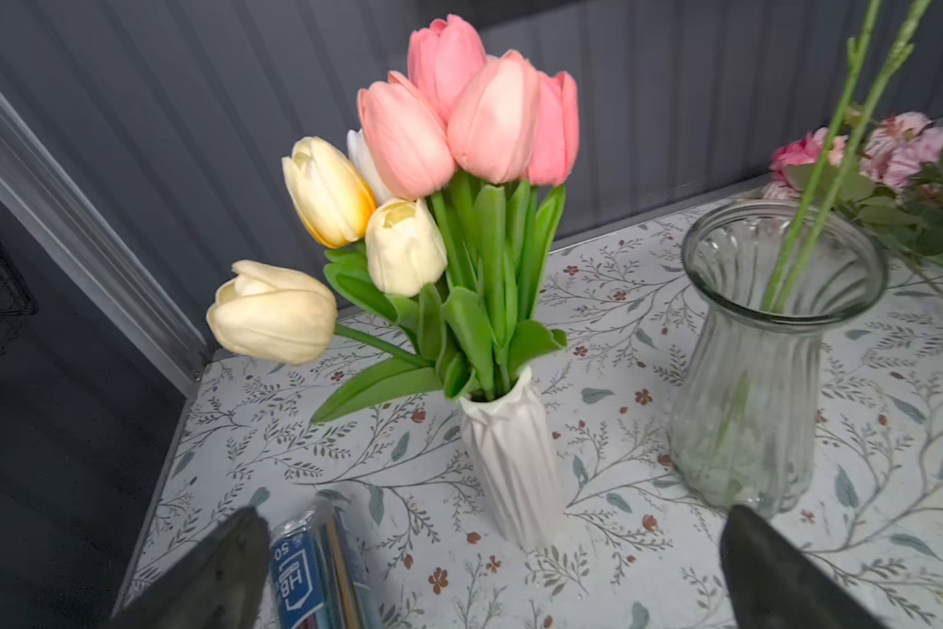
Dragging both straight at the camera, does the coral-pink tulips seen at 472,118 reach it after the white ribbed vase seen at 511,461?
Answer:
no
Suppose someone insists the white ribbed vase seen at 511,461 is not farther from the camera than the coral-pink tulips seen at 472,118. Are they right or wrong?
Answer:
wrong
When handing tools across in bottom-to-top image order, which of the white ribbed vase seen at 511,461 or the coral-pink tulips seen at 472,118 passes over first?
Answer:
the white ribbed vase
